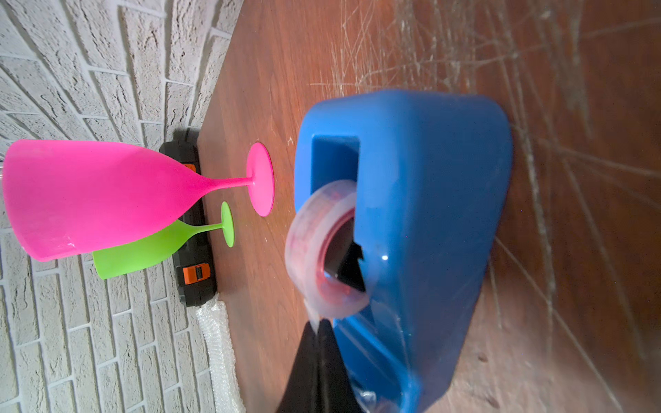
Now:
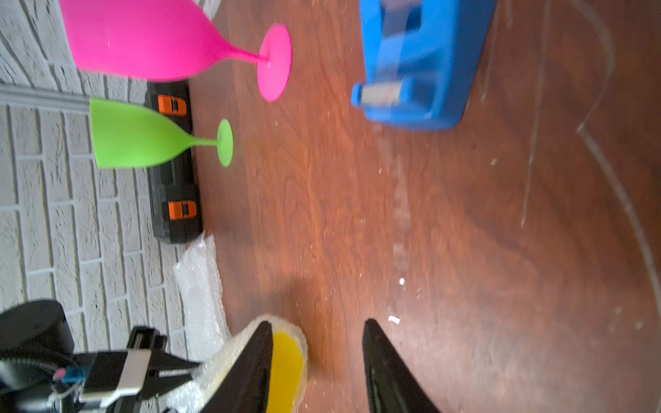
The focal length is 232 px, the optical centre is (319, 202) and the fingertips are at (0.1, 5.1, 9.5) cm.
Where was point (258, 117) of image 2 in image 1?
[251, 225]
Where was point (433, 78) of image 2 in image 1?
[399, 400]
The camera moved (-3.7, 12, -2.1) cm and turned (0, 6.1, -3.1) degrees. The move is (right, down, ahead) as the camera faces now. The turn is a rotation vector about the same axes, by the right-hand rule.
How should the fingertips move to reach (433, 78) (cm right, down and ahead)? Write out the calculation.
Same point in image 1: (399, 400)
Lens distortion: small
Corrected for the turn = (399, 400) rotated by (0, -6.1, 3.1) degrees = (362, 398)
Shift in y = 398 - 78 = 320 px
Pixels from centre = 398 - 202 = 196 px
Depth = (focal length * move down - pixels from centre * move ahead) / shift = (232 * 12 - 196 * (-2.1)) / 320 = (2784 - (-411.6)) / 320 = 3195.6 / 320 = 10.0 cm
Right of the camera ~ 4.9 cm
Down from the camera ~ -5.0 cm
Offset = (right, down, depth) - fingertips = (4.9, -5.0, 10.0) - (0.1, 5.1, 9.5) = (4.8, -10.1, 0.5) cm
Between the fingers? no
